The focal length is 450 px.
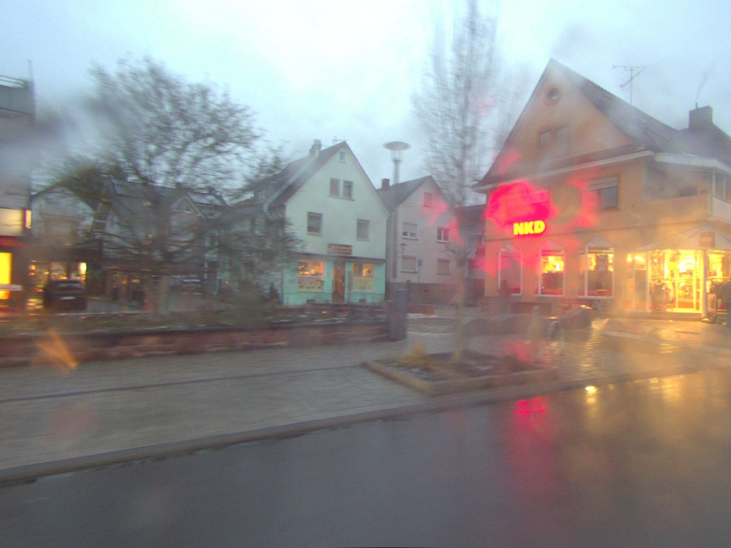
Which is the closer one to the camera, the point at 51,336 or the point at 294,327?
the point at 51,336

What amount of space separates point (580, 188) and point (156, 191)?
1951 cm

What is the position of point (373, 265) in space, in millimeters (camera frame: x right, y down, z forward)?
(594, -608, 33300)

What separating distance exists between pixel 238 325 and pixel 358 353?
2.51 metres

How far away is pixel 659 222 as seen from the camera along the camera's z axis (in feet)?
62.5

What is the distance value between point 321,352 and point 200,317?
160 inches

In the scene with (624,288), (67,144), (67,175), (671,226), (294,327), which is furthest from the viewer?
(624,288)

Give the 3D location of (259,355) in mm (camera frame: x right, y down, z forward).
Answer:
(-2127, 1573, 9152)

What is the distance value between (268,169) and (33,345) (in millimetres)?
6118

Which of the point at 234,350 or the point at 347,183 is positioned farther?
the point at 347,183

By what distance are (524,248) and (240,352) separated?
19.7 m

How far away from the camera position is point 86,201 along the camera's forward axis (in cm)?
1162

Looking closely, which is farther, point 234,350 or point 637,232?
point 637,232

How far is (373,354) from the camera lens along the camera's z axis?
8.61m

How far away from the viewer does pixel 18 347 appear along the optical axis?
7631mm

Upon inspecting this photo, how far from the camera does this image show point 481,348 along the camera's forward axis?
31.2 feet

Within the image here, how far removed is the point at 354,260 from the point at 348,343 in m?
22.5

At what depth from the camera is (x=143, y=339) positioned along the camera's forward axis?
8450mm

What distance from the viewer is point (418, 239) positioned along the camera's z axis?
35978 mm

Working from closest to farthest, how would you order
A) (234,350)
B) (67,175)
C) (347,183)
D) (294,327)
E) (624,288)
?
(234,350) < (294,327) < (67,175) < (624,288) < (347,183)

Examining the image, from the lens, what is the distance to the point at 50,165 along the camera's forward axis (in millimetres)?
10306

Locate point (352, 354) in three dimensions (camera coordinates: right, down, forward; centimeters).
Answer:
(-23, 149, 867)

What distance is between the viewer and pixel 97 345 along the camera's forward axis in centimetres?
813
